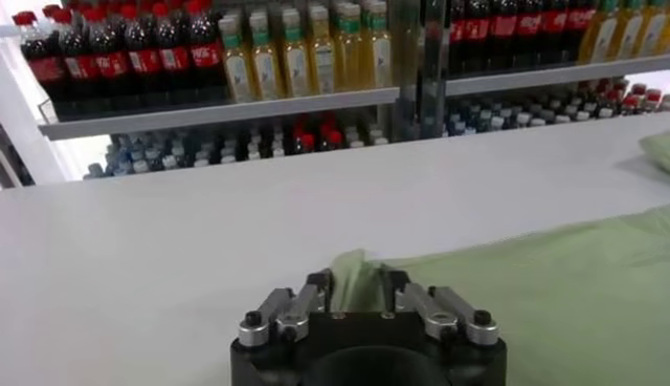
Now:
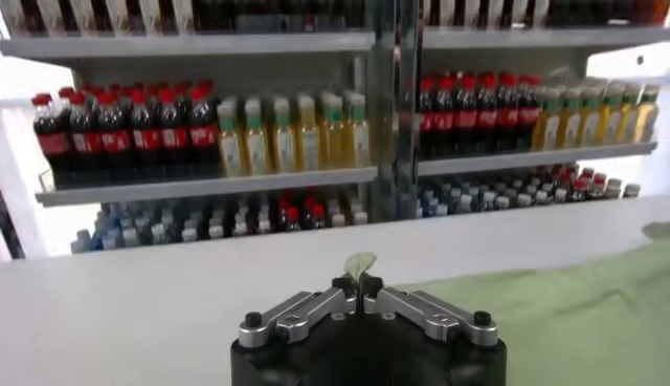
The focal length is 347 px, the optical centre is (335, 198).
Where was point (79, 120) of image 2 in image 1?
[68, 41]
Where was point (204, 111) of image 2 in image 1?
[205, 27]
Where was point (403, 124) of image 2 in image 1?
[430, 35]
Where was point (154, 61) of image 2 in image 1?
out of view
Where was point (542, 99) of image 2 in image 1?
out of view
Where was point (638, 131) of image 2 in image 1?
out of view
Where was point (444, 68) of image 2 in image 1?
out of view
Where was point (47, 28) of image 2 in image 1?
out of view
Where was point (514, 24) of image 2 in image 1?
out of view
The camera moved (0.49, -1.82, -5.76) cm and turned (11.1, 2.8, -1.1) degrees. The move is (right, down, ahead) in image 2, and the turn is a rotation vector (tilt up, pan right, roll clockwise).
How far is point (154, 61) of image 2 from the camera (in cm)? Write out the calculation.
Match in image 1: out of view, so can't triangulate
Depth ≈ 110.6 cm
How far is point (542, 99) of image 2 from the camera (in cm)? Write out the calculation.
Match in image 1: out of view, so can't triangulate
Depth ≈ 107.9 cm
